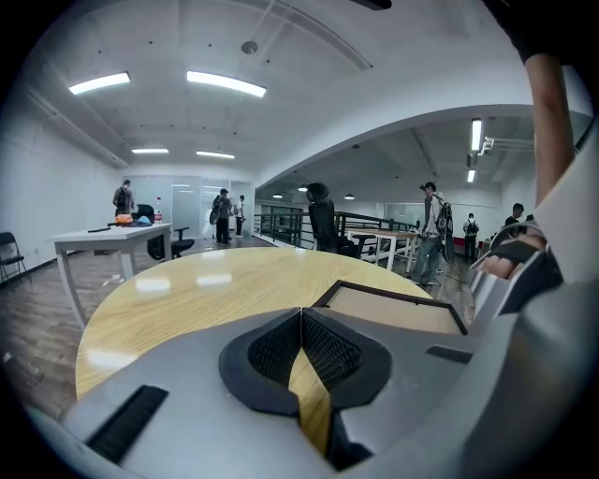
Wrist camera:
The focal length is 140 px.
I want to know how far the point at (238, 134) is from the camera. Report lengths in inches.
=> Estimated at 155.9in.
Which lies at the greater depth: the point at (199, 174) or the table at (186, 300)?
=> The point at (199, 174) is more distant.
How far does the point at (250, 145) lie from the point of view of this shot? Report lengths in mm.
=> The point at (250, 145) sits about 4706mm away.
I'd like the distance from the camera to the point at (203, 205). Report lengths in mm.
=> That's 4681mm.
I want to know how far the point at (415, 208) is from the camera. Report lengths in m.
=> The depth is 5.654m.
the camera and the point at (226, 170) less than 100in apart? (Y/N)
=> N
